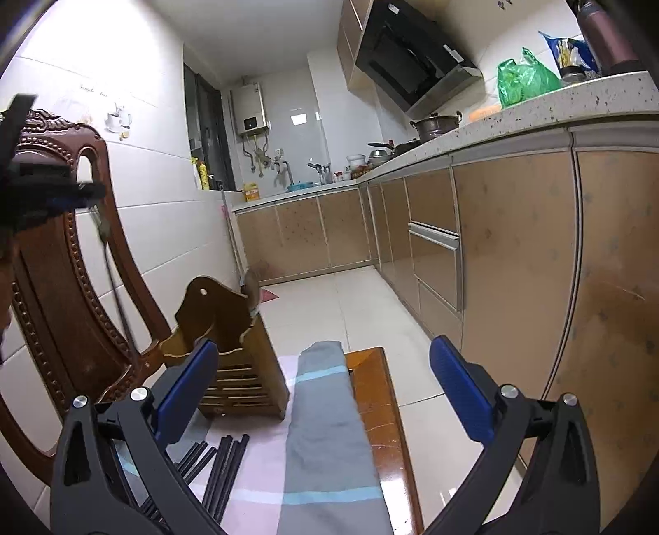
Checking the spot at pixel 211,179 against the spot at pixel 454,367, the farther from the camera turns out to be the spot at pixel 211,179.
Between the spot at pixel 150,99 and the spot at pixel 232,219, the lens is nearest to the spot at pixel 150,99.
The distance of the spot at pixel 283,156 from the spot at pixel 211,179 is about 94.2 cm.
